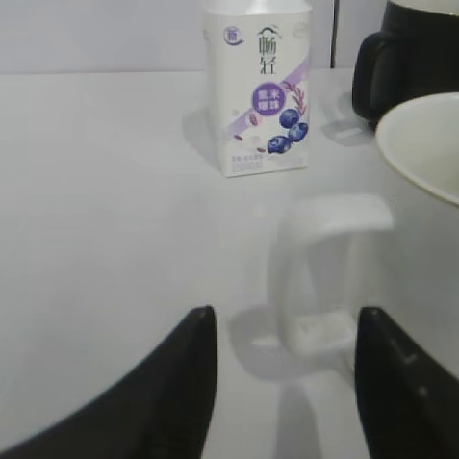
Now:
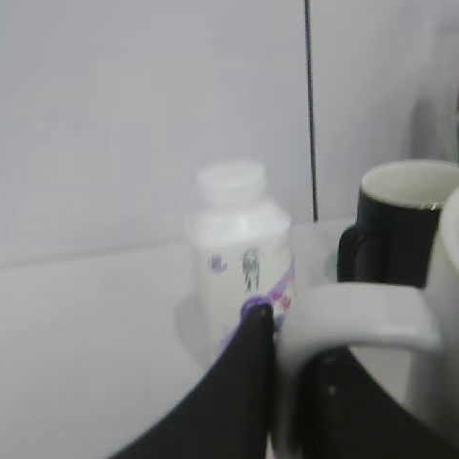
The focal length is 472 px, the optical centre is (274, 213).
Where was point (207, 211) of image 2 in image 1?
out of view
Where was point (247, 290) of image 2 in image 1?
[262, 72]
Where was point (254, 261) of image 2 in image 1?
[271, 41]
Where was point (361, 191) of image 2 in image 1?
[388, 1]
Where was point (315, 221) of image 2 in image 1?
[331, 67]
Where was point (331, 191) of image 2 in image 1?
[353, 35]
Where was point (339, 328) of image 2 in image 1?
moved
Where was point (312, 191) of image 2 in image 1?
[333, 33]
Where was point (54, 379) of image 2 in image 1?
[63, 159]
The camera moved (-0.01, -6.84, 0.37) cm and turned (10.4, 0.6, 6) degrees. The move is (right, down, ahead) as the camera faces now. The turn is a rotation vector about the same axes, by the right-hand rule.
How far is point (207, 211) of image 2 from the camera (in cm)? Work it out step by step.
Same point in image 1: out of view, so can't triangulate
Depth by eye ≈ 25.4 cm
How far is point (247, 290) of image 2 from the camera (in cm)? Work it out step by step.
Same point in image 1: (262, 72)
Lens distortion: small
Without the rotation = (262, 72) rotated by (-10.4, -0.6, -6) degrees = (248, 163)
Disparity in y = 163 - 290 = -127 px
Pixels from centre = 163 - 213 = -50 px
Depth = (focal length × move down - pixels from centre × move ahead) / disparity = (472 × (-6.84) - (-50) × 0.37) / (-127) = (-3228.48 - (-18.5)) / (-127) = -3209.98 / (-127) = 25.3 cm
